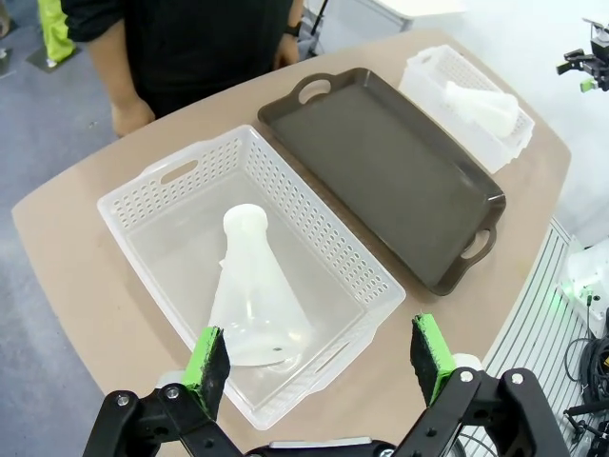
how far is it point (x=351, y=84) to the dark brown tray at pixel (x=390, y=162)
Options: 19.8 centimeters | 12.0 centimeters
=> 19.8 centimeters
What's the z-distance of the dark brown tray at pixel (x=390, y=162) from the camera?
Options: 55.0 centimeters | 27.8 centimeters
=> 55.0 centimeters
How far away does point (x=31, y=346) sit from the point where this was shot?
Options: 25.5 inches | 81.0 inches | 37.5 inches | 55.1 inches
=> 37.5 inches
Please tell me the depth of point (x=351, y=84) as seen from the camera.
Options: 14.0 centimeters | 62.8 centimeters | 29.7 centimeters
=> 62.8 centimeters
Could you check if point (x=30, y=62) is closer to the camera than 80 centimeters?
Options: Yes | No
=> No
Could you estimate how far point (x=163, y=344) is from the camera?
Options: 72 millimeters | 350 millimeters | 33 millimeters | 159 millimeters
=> 350 millimeters
